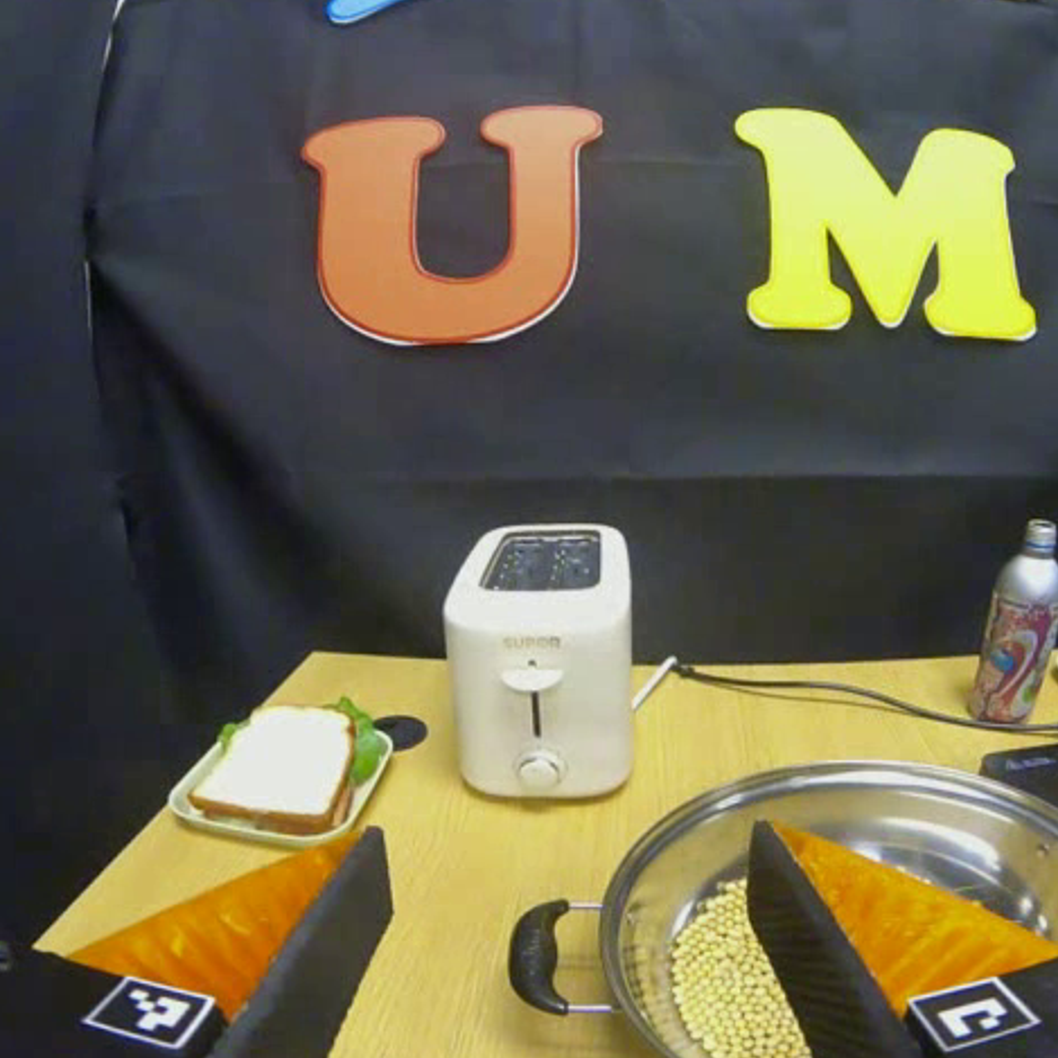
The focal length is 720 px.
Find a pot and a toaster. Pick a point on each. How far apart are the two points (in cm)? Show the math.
Pot: at (928, 822), depth: about 34.1 cm
Toaster: at (538, 607), depth: about 42.8 cm
Gap across the image: about 25.6 cm
Depth gap = 42.8 - 34.1 = 8.7 cm
Straight-line distance = sqrt(gap across the image^2 + depth gap^2) = sqrt(25.6^2 + 8.7^2) = 27.0 cm
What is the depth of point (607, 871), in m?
0.383
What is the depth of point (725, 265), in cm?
65.7
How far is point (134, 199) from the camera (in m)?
0.580
